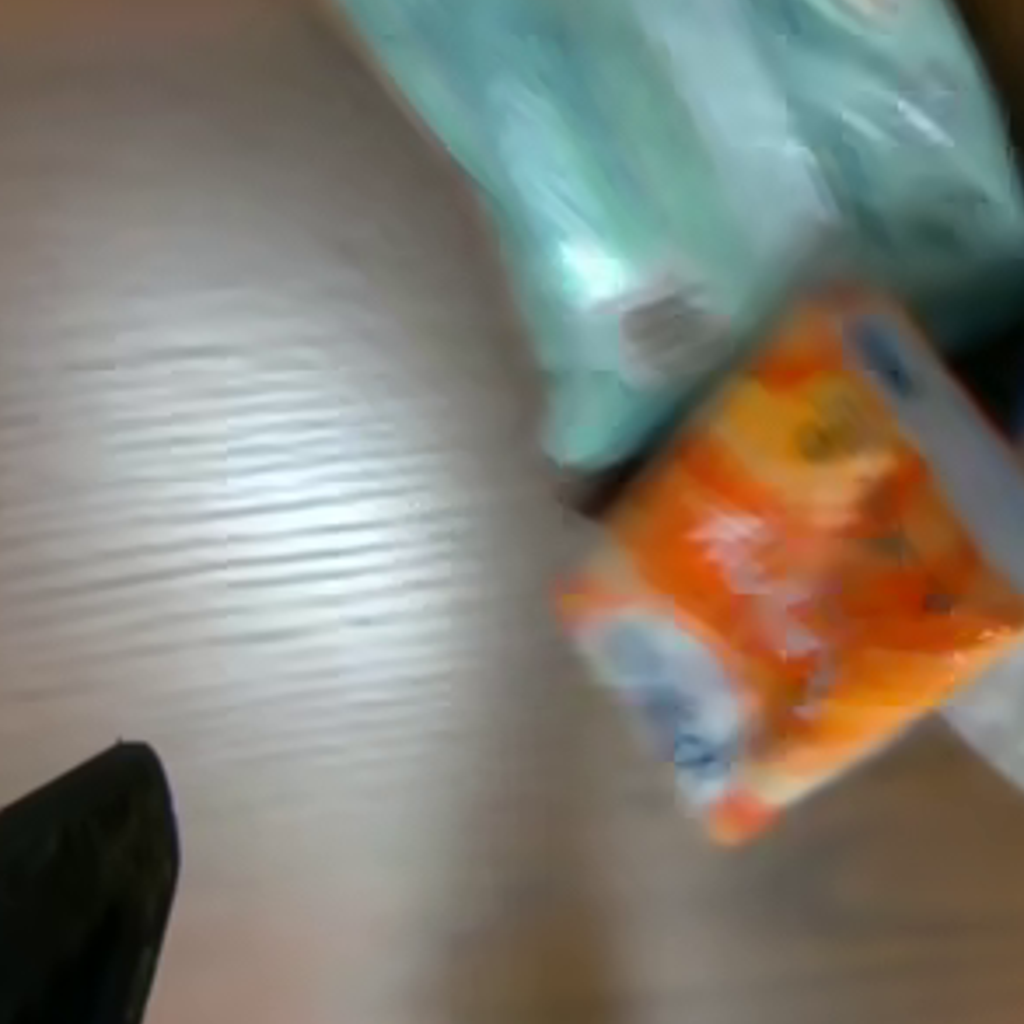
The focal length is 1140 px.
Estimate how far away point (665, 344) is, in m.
0.164
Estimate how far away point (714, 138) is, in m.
0.150
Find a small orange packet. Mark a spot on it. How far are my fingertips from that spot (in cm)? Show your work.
Where the fingertips would meet: pixel (662, 852), depth ~ 9.5 cm
Small orange packet: pixel (833, 560), depth ~ 15.6 cm
Ahead = object depth - fingertip depth = 15.6 - 9.5 = 6.1 cm
Right of the fingertips ~ 2.3 cm
Down from the fingertips ~ -1.8 cm
Straight-line distance = sqrt(ahead**2 + right**2 + down**2) = sqrt(6.1**2 + 2.3**2 + (-1.8)**2) = 6.8 cm
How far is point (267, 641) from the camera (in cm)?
20.8
